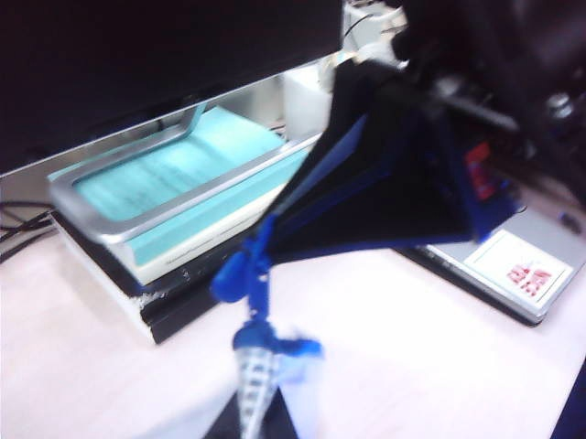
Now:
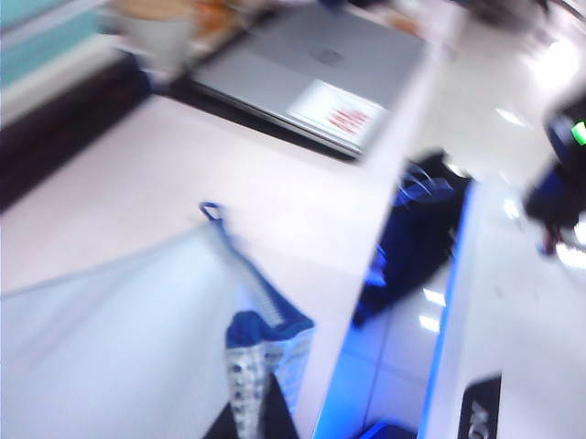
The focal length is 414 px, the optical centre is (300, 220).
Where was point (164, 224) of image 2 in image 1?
[329, 354]
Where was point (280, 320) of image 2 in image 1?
out of view
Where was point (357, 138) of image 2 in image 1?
[537, 300]
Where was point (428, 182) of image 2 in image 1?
out of view
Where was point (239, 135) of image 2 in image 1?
[409, 274]
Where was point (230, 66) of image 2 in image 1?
hidden
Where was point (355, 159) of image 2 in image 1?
[533, 323]
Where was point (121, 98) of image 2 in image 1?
hidden
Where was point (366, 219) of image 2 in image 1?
[541, 400]
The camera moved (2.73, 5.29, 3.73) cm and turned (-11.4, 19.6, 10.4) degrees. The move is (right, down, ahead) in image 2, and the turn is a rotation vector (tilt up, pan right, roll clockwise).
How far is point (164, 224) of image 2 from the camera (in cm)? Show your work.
Same point in image 1: (329, 354)
Lens distortion: small
Corrected for the turn = (329, 354) rotated by (11.4, -19.6, -10.4) degrees = (203, 275)
Parallax in y = 275 − 224 = 51 px
Pixels from centre = 275 − 220 = 55 px
Depth = (focal length × move down − pixels from centre × move ahead) ÷ parallax = (414 × 5.29 − 55 × 3.73) ÷ 51 = (2190.06 − 205.15) ÷ 51 = 1984.91 ÷ 51 = 38.9 cm
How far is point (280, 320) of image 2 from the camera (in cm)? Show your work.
Same point in image 1: out of view, so can't triangulate
Estimated depth ≈ 33.9 cm
